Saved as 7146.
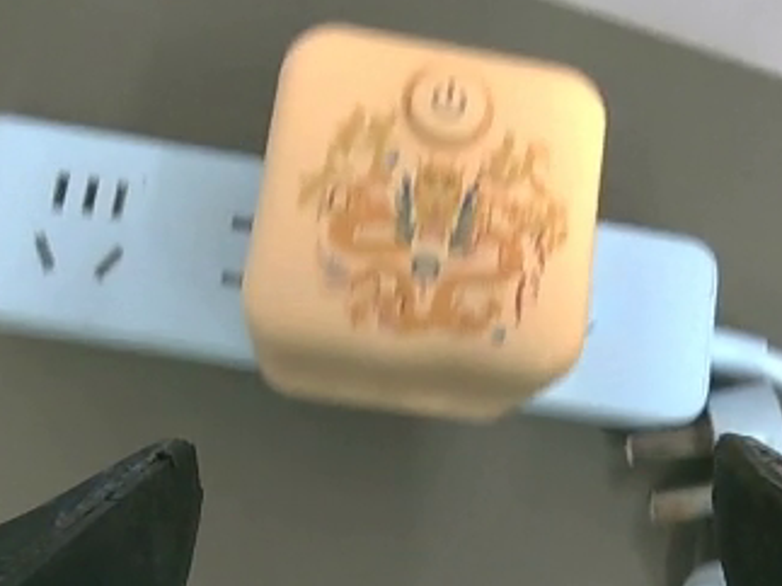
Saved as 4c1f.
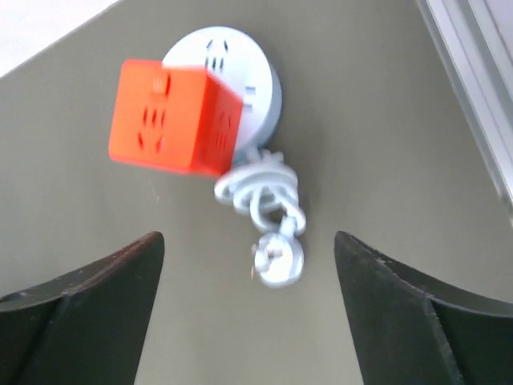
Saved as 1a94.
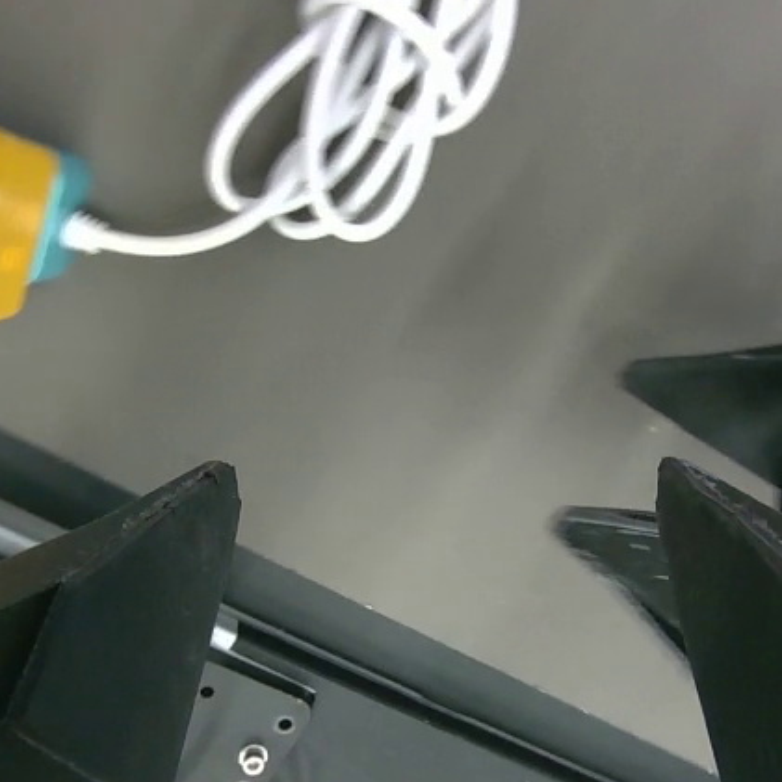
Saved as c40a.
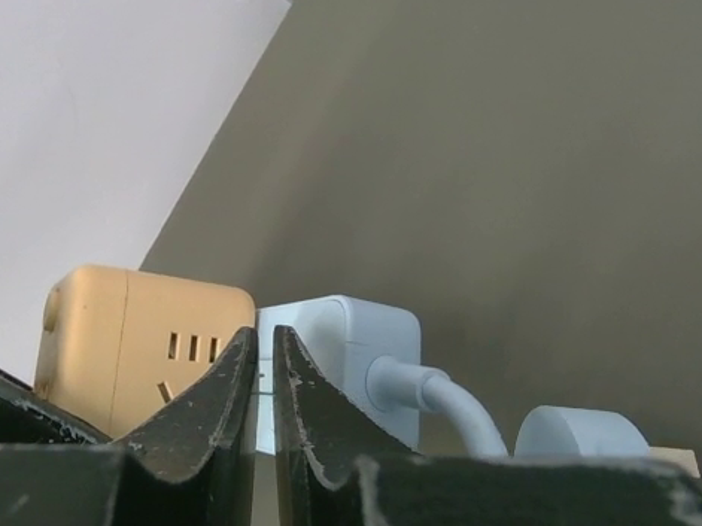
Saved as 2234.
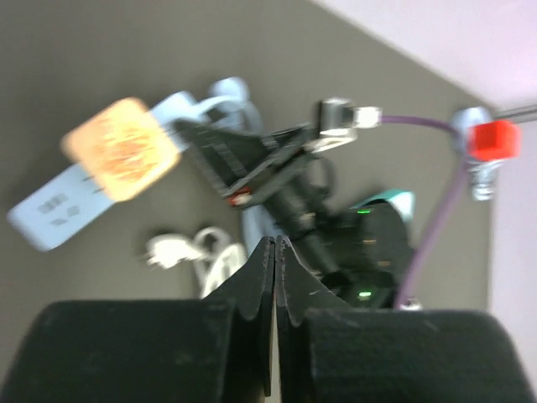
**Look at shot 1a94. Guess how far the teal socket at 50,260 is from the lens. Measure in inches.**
11 inches, roughly.

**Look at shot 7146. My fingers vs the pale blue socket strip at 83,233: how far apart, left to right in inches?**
Maybe 3 inches to the left.

